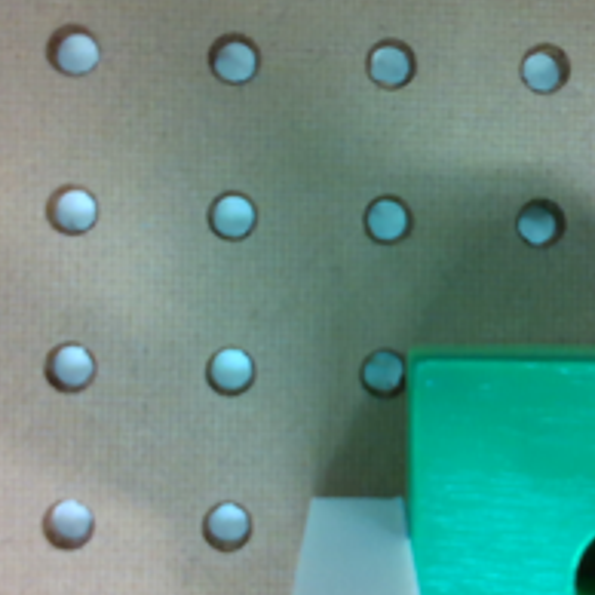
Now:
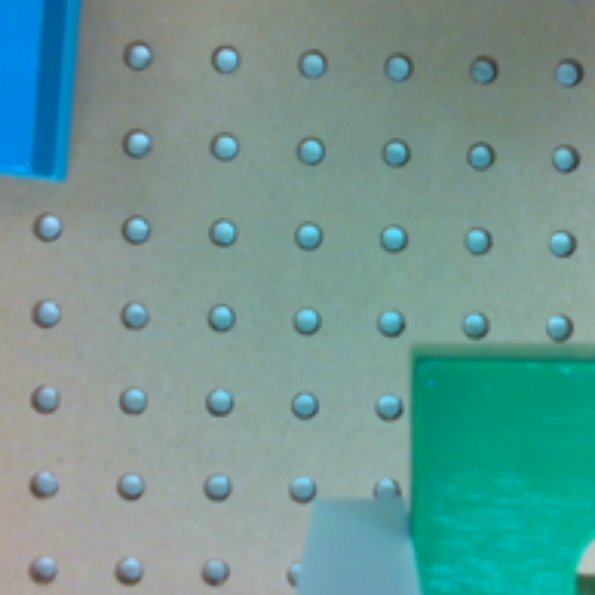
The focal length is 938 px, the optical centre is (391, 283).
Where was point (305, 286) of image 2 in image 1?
[226, 308]
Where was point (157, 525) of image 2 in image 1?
out of view
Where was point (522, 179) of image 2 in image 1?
out of view
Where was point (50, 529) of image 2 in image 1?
out of view
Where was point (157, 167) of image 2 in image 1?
out of view
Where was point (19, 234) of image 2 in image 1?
out of view
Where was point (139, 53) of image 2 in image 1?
out of view
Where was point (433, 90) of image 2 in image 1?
out of view
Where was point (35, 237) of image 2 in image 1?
out of view
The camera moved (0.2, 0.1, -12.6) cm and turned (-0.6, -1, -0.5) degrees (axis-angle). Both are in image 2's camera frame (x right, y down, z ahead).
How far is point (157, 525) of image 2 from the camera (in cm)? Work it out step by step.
Match in image 1: out of view, so can't triangulate
Depth ≈ 28.1 cm
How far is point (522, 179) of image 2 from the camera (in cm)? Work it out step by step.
Match in image 1: out of view, so can't triangulate
Depth ≈ 28.1 cm
